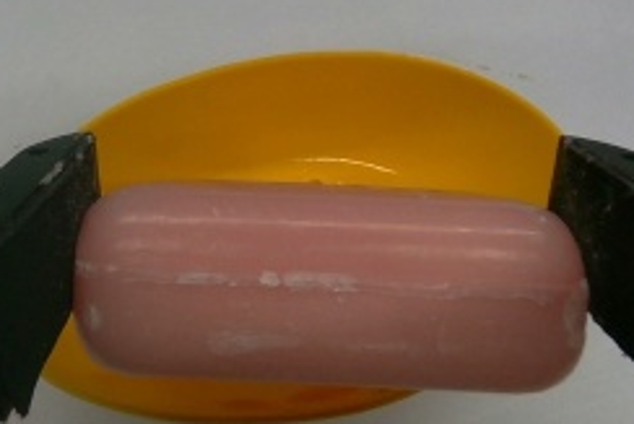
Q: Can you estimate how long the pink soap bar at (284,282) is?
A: 7.1 cm.
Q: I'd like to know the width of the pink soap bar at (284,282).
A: 2.7 cm.
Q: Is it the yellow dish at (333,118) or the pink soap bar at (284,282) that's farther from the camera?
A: The yellow dish.
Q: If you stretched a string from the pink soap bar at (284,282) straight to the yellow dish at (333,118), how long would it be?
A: 7.5 cm.
